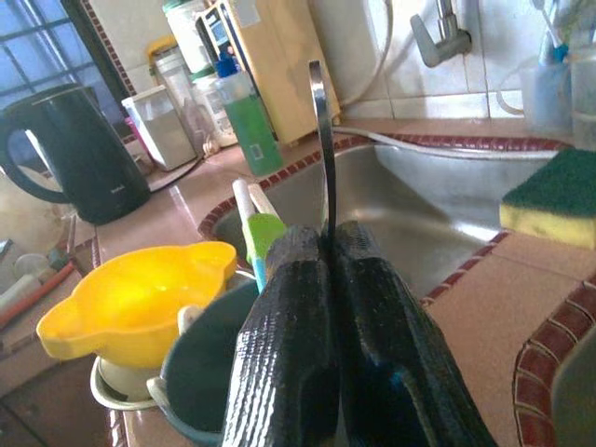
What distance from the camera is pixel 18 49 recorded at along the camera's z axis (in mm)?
1098

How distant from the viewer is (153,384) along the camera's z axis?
17.3 cm

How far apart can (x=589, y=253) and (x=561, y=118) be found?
215 mm

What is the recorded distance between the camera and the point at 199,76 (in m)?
0.922

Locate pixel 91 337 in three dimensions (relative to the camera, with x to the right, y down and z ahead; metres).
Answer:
(-0.128, 0.073, 0.230)

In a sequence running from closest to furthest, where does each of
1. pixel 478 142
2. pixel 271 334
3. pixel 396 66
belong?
pixel 271 334 < pixel 478 142 < pixel 396 66

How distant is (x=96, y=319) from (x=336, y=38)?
25.39 inches

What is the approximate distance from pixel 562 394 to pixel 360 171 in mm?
506

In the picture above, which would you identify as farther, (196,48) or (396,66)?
(196,48)

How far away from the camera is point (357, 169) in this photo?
0.672m

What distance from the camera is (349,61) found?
71.6cm

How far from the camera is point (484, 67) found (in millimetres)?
504

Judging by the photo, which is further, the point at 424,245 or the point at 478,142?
the point at 424,245

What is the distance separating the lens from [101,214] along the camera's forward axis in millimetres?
757

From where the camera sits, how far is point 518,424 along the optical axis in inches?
6.95

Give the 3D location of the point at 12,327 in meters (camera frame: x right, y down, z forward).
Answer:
(-0.566, 0.213, 0.735)

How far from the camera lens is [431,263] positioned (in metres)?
0.553

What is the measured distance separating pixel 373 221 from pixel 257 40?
0.378 meters

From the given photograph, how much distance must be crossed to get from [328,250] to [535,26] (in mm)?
491

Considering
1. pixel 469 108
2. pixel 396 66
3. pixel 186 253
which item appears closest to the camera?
pixel 186 253

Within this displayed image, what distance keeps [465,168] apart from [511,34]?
0.550 feet

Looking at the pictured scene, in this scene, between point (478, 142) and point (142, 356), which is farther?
point (478, 142)

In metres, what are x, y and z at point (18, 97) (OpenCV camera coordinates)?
(-0.852, -0.371, 1.127)
